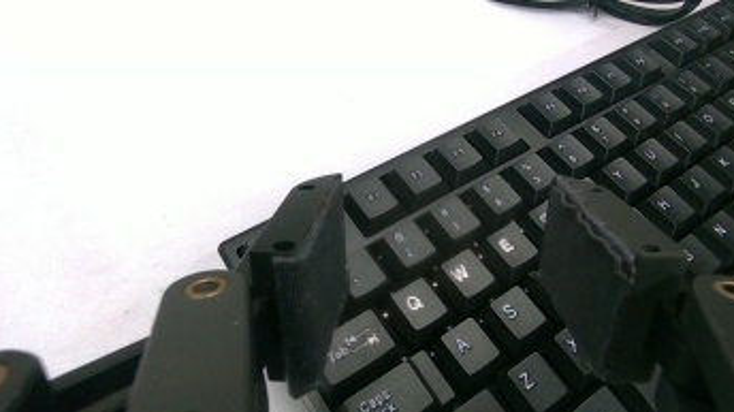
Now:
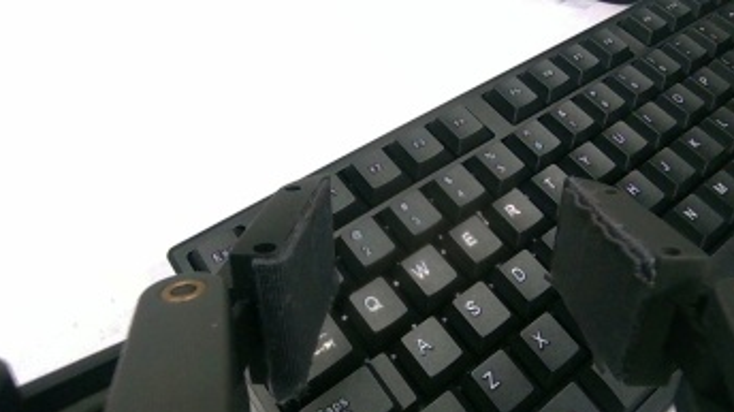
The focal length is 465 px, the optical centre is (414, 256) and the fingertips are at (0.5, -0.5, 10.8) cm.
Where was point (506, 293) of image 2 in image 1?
[540, 299]
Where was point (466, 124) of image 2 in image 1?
[503, 136]
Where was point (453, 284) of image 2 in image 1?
[490, 288]
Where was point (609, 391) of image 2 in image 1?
[640, 397]
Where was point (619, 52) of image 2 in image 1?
[651, 72]
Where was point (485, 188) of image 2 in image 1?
[521, 198]
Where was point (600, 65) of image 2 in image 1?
[632, 84]
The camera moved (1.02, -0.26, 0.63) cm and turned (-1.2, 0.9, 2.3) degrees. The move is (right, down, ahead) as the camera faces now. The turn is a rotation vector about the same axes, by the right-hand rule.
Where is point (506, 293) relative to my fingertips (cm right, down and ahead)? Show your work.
In image 1: (540, 299)
Lens distortion: small
Corrected for the turn = (540, 299) rotated by (1.2, -0.9, -2.3) degrees = (533, 284)
Shift in x = 533 - 506 = 27 px
Pixels from centre = 533 - 414 = 119 px
Depth = (focal length * move right - pixels from centre * move ahead) / shift = (465 * 1.02 - 119 * 0.63) / 27 = (474.3 - 74.97) / 27 = 399.33 / 27 = 14.8 cm
Right of the camera = (x - centre x) * depth / focal length = (506 - 414) * 14.8 / 465 = 2.9 cm
Down from the camera = (y - centre y) * depth / focal length = (293 - 256) * 14.8 / 465 = 1.2 cm
Offset = (right, down, depth) - fingertips = (2.9, 1.2, 14.8) - (0.5, -0.5, 10.8) = (2.4, 1.7, 4.0) cm
Between the fingers? no
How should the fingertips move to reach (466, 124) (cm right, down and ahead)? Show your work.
In image 1: (503, 136)
Lens distortion: small
Corrected for the turn = (503, 136) rotated by (1.2, -0.9, -2.3) degrees = (491, 123)
Shift in x = 491 - 466 = 25 px
Pixels from centre = 491 - 414 = 77 px
Depth = (focal length * move right - pixels from centre * move ahead) / shift = (465 * 1.02 - 77 * 0.63) / 25 = (474.3 - 48.51) / 25 = 425.79 / 25 = 17.0 cm
Right of the camera = (x - centre x) * depth / focal length = (466 - 414) * 17.0 / 465 = 1.9 cm
Down from the camera = (y - centre y) * depth / focal length = (124 - 256) * 17.0 / 465 = -4.8 cm
Offset = (right, down, depth) - fingertips = (1.9, -4.8, 17.0) - (0.5, -0.5, 10.8) = (1.4, -4.3, 6.2) cm
Between the fingers? no
